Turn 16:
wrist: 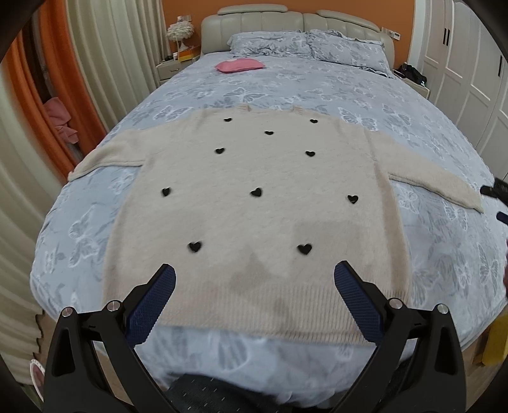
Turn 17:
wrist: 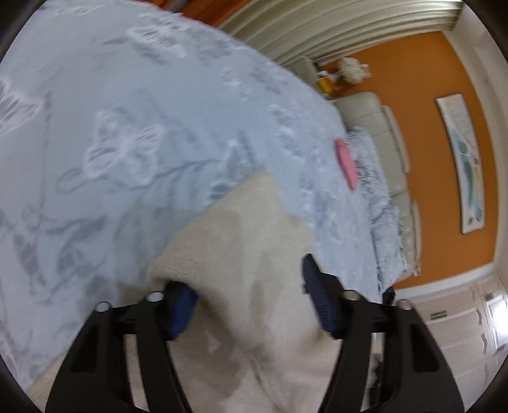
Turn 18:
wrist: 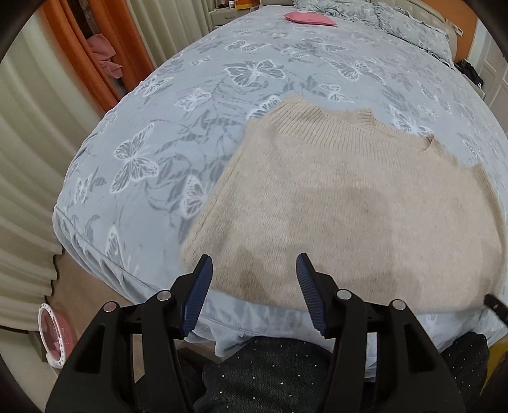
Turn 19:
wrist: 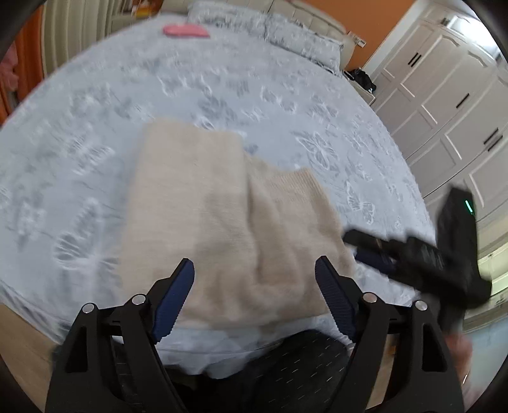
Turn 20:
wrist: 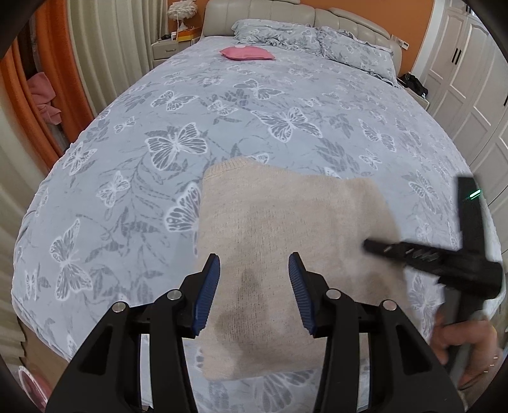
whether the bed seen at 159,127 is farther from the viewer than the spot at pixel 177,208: yes
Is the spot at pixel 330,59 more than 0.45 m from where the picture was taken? yes
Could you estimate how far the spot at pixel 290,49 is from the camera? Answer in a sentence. In camera coordinates, the spot at pixel 290,49 has a depth of 0.970 m.
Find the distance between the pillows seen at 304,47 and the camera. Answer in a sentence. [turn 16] Along the camera's viewing axis, the pillows seen at 304,47 are 1.028 m out.
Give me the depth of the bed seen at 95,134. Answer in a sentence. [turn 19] The bed seen at 95,134 appears at a camera distance of 0.256 m.
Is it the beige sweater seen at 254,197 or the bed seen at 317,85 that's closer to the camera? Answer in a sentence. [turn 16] Of the beige sweater seen at 254,197 and the bed seen at 317,85, nearest the camera position is the beige sweater.
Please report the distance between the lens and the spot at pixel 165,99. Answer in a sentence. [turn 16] The image puts the spot at pixel 165,99 at a depth of 0.641 m.
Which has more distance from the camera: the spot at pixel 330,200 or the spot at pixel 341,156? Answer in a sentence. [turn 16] As for the spot at pixel 341,156 and the spot at pixel 330,200, the farther away is the spot at pixel 341,156.
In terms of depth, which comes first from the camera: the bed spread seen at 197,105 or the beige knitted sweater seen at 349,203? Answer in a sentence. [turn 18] Looking at the bed spread seen at 197,105 and the beige knitted sweater seen at 349,203, what sits nearer the lens is the beige knitted sweater.
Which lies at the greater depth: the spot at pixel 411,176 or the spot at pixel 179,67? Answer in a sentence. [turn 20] As for the spot at pixel 411,176 and the spot at pixel 179,67, the farther away is the spot at pixel 179,67.
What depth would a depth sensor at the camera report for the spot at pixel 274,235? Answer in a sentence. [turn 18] The z-distance from the camera to the spot at pixel 274,235 is 0.163 m.
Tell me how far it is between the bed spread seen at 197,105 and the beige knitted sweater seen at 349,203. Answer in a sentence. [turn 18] Between the bed spread seen at 197,105 and the beige knitted sweater seen at 349,203, the distance is 0.295 m.
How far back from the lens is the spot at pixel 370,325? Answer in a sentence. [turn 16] The depth at the spot at pixel 370,325 is 0.065 m.
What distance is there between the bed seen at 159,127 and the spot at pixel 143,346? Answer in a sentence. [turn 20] distance from the bed seen at 159,127 to the spot at pixel 143,346 is roughly 0.411 m
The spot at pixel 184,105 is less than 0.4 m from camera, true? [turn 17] yes
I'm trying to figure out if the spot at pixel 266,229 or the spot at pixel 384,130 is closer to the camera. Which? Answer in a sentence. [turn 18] Checking the spot at pixel 266,229 against the spot at pixel 384,130, the one with less depth is the spot at pixel 266,229.
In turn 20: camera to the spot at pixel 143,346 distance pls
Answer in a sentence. The spot at pixel 143,346 is at a depth of 0.164 m.
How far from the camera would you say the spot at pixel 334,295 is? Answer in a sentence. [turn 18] From the lens, the spot at pixel 334,295 is about 0.073 m away.
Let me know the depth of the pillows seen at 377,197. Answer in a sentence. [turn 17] Measured from the camera, the pillows seen at 377,197 are 1.175 m away.
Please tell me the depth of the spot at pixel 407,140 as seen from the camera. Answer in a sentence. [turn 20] Looking through the camera, the spot at pixel 407,140 is about 0.492 m away.
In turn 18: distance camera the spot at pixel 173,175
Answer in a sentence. The depth of the spot at pixel 173,175 is 0.246 m.
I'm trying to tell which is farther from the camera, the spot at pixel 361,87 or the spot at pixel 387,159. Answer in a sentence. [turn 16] Between the spot at pixel 361,87 and the spot at pixel 387,159, the object deeper in the scene is the spot at pixel 361,87.
